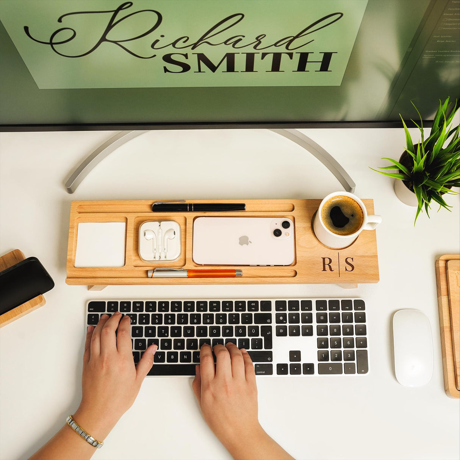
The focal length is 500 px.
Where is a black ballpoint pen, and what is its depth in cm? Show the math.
Location: (195, 207)
Endpoints: (152, 206), (245, 207)
Apparent span = √((245 - 152)² + (207 - 206)²) = 93 px
Actual span ≈ 13.7 cm
Depth = focal length · actual span / apparent span = 500 · 13.7 / 93 = 73.7 cm
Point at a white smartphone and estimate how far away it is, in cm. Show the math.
Location: (243, 241)
Endpoints: (193, 240), (294, 241)
Apparent span = √((294 - 193)² + (241 - 240)²) = 101 px
Actual span ≈ 14.6 cm
Depth = focal length · actual span / apparent span = 500 · 14.6 / 101 = 72.3 cm
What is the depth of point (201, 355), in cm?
73.6
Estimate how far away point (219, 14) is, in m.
0.595
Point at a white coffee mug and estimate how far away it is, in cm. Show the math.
Location: (341, 238)
Endpoints: (314, 233), (380, 215)
Apparent span = √((380 - 314)² + (233 - 215)²) = 68 px
Actual span ≈ 9.4 cm
Depth = focal length · actual span / apparent span = 500 · 9.4 / 68 = 69.1 cm
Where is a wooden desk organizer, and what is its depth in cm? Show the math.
Location: (293, 273)
Endpoints: (70, 238), (376, 252)
Apparent span = √((376 - 70)² + (252 - 238)²) = 306 px
Actual span ≈ 44.1 cm
Depth = focal length · actual span / apparent span = 500 · 44.1 / 306 = 72.1 cm
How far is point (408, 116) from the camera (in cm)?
79.2
